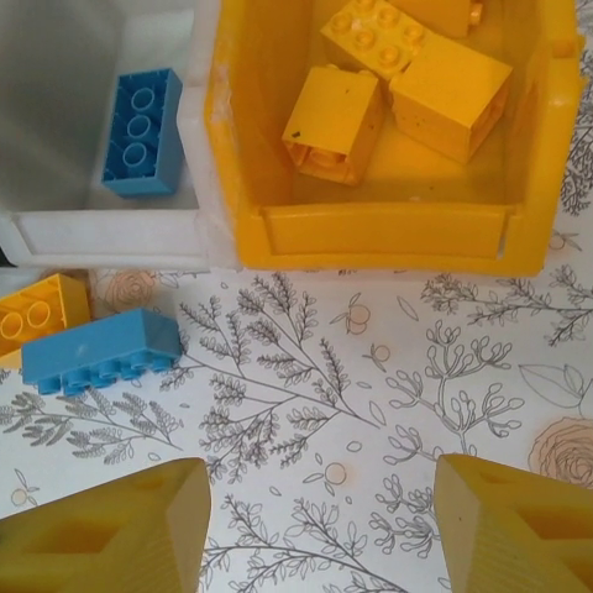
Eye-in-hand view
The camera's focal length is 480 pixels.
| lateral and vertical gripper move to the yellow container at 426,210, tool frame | right: 4.0 cm, then up: 2.5 cm |
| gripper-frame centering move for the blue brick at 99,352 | left: 9.5 cm, then down: 3.9 cm |
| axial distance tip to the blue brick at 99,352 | 11.1 cm |
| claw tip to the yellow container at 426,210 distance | 11.4 cm |
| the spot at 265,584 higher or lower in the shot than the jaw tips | lower |
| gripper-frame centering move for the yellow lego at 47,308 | left: 13.1 cm, then down: 3.2 cm |
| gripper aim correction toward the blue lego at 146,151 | left: 8.3 cm, then up: 3.6 cm |
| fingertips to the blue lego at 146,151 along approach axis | 17.5 cm |
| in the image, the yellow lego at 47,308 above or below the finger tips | above |
